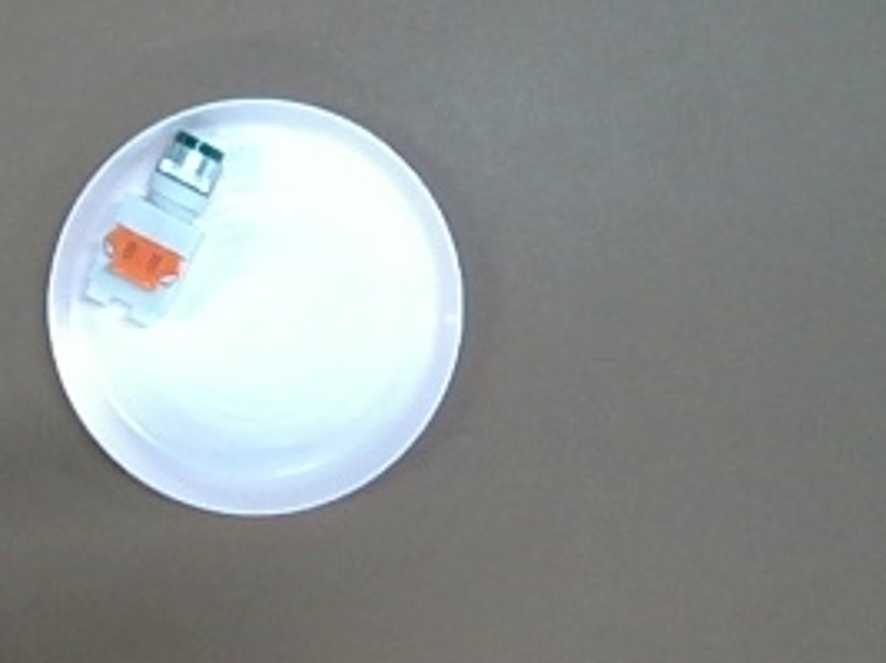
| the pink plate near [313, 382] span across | 18.5 centimeters |
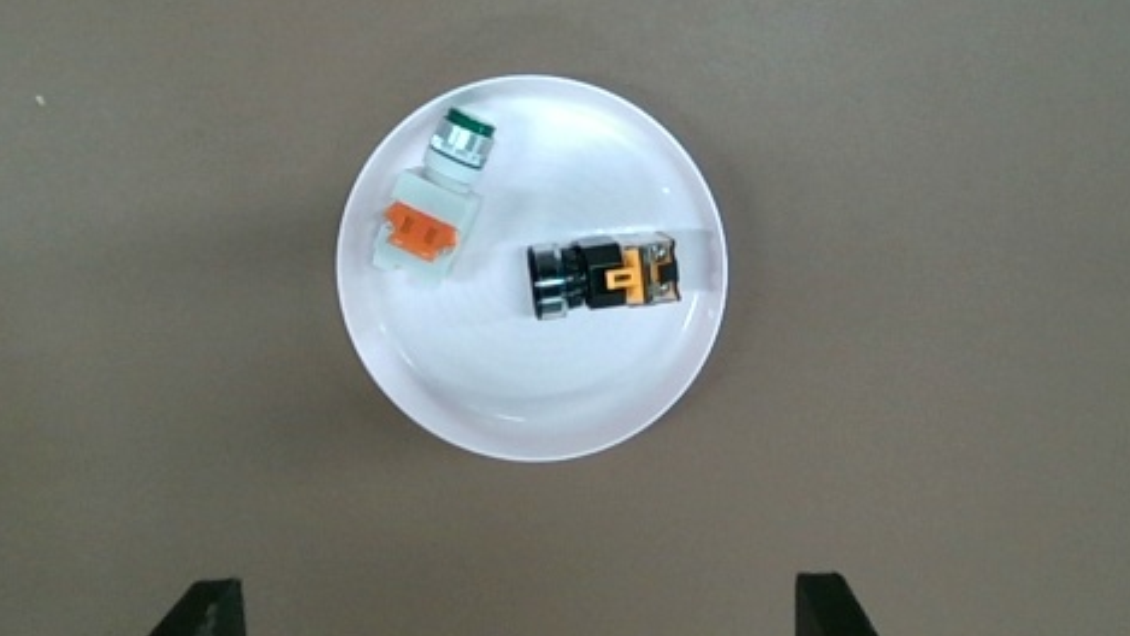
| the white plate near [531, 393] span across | 18.6 centimeters |
